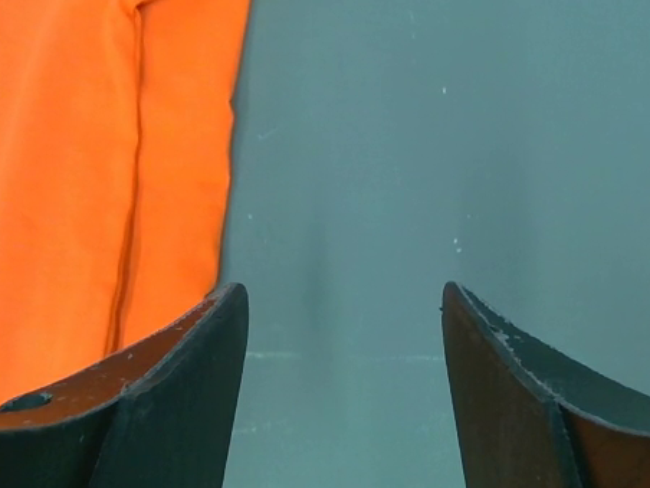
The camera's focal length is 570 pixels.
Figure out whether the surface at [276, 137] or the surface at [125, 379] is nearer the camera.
surface at [125, 379]
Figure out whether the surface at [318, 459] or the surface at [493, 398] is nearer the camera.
surface at [493, 398]
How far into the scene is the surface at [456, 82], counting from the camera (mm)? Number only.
307
